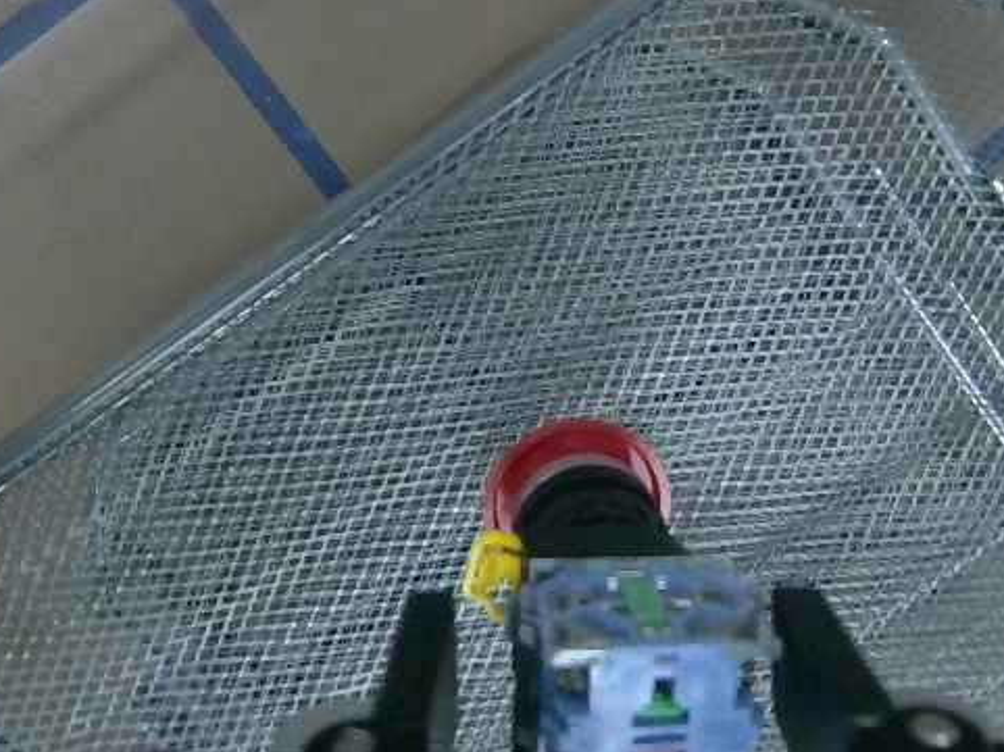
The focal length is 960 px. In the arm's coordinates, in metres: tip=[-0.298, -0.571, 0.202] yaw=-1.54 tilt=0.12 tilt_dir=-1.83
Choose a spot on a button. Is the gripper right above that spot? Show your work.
Button: pixel (580, 473)
Going straight down, the gripper lands at: (614, 648)
Error right in the image ≈ 0.009 m, ignoring height (the point only appears left of the landing spot because of the viewpoint)
Error up in the image ≈ 0.000 m
Image right, in the arm's axes = (cos(yaw), sin(yaw)) = (cos(-1.54), sin(-1.54)) = (0.031, -1.000)
Image up, in the arm's axes = (-sin(yaw), cos(yaw)) = (1.000, 0.031)
Move = error right × image right + error up × image up = 0.009 × (0.031, -1.000) + 0.000 × (1.000, 0.031) = (0.000, -0.009) m
New position = tip + move = (-0.298, -0.571) + (0.000, -0.009) = (-0.298, -0.580) m
Distance to move = √(0.000² + (-0.009)²) = 0.009 m
Lined up (within 0.02 m)? 0.009 < 0.02, so yes
